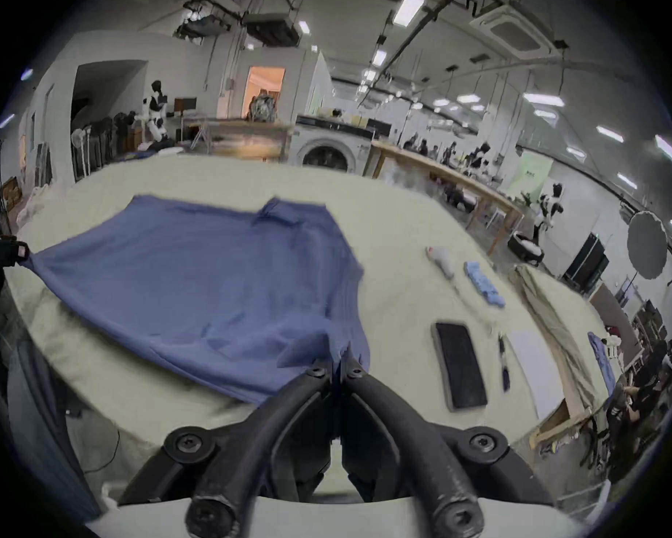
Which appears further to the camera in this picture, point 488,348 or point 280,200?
point 280,200

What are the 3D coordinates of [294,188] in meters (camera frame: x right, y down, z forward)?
(-0.148, -0.286, 0.691)

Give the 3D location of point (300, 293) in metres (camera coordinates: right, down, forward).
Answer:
(-0.056, 0.039, 0.325)

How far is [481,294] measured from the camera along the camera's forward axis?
44.8 centimetres

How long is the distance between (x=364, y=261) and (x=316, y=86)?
24.432 feet

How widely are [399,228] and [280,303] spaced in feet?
1.52

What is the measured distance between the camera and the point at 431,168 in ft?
4.68

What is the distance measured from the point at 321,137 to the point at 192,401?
1.60 metres

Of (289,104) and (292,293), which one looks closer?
(292,293)

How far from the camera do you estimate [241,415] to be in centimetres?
17.7

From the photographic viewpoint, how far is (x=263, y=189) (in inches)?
24.84

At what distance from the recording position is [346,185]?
2.795 feet

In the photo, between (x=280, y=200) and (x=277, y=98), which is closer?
(x=280, y=200)

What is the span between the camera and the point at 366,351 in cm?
27.2

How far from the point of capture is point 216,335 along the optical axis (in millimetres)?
234

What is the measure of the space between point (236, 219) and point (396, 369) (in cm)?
46.3

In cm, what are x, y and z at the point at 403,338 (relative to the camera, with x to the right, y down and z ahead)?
(10.6, 10.9, 30.6)

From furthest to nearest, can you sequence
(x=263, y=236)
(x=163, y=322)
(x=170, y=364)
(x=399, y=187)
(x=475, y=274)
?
(x=399, y=187)
(x=475, y=274)
(x=263, y=236)
(x=163, y=322)
(x=170, y=364)

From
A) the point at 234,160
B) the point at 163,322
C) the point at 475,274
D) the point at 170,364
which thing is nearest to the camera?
the point at 170,364

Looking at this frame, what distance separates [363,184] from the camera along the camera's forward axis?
933 mm

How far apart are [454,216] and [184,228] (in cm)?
399.5

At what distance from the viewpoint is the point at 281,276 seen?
1.134 ft

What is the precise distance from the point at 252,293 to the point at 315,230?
0.21 meters
